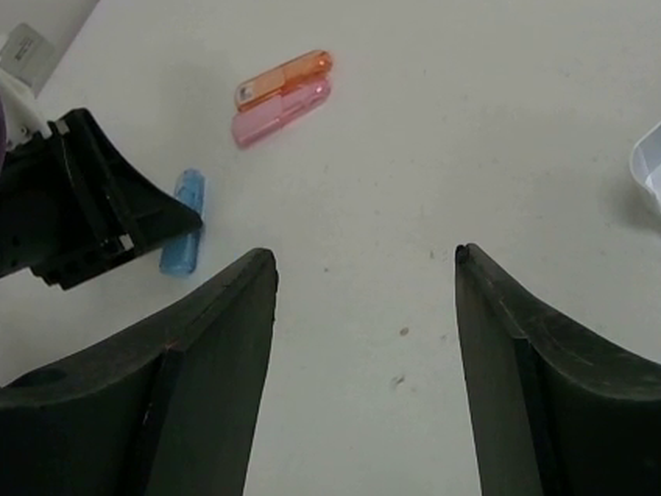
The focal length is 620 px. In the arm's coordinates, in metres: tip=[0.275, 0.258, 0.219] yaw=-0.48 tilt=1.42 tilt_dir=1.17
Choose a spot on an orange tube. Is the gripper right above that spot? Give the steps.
Orange tube: at (312, 64)
Where the gripper would land: (566, 395)
Offset right in the image ≈ -0.144 m
Offset up in the image ≈ 0.246 m
Image right, in the arm's axes = (cos(yaw), sin(yaw)) = (cos(-0.48), sin(-0.48)) = (0.887, -0.462)
Image up, in the arm's axes = (-sin(yaw), cos(yaw)) = (0.462, 0.887)
Move = offset right × image right + offset up × image up = -0.144 × (0.887, -0.462) + 0.246 × (0.462, 0.887) = (-0.014, 0.285) m
Target = tip + move = (0.275, 0.258) + (-0.014, 0.285) = (0.261, 0.543) m
Length of the move = √((-0.014)² + 0.285²) = 0.285 m
Lined up (within 0.02 m)? 0.285 ≥ 0.02, so no
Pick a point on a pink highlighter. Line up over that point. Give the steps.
Pink highlighter: at (264, 119)
Where the gripper would land: (566, 395)
Offset right in the image ≈ -0.187 m
Offset up in the image ≈ 0.213 m
Image right, in the arm's axes = (cos(yaw), sin(yaw)) = (cos(-0.48), sin(-0.48)) = (0.887, -0.462)
Image up, in the arm's axes = (-sin(yaw), cos(yaw)) = (0.462, 0.887)
Move = offset right × image right + offset up × image up = -0.187 × (0.887, -0.462) + 0.213 × (0.462, 0.887) = (-0.067, 0.275) m
Target = tip + move = (0.275, 0.258) + (-0.067, 0.275) = (0.208, 0.533) m
Length of the move = √((-0.067)² + 0.275²) = 0.283 m
Lined up already (within 0.02 m)? 0.283 ≥ 0.02, so no
